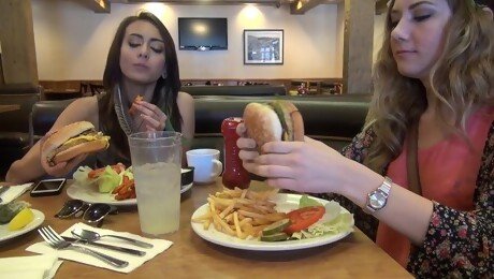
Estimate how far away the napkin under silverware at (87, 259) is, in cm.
83.0
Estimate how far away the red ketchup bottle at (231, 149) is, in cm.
120.8
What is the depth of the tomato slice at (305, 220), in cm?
90.4
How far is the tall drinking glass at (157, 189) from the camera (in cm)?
93.3
